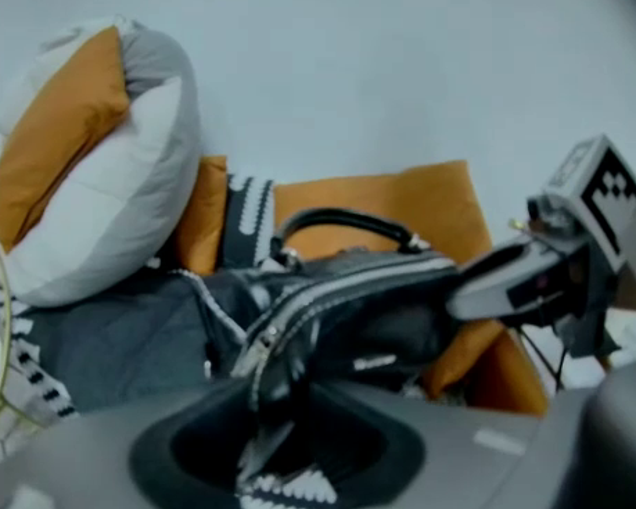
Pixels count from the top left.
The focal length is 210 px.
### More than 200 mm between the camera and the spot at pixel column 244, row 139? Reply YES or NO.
YES

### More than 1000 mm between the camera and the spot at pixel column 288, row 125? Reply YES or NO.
NO

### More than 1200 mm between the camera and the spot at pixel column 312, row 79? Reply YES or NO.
NO

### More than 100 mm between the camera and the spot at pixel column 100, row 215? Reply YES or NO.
YES

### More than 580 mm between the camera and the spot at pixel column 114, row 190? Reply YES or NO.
NO

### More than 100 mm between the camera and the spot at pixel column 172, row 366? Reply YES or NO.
YES

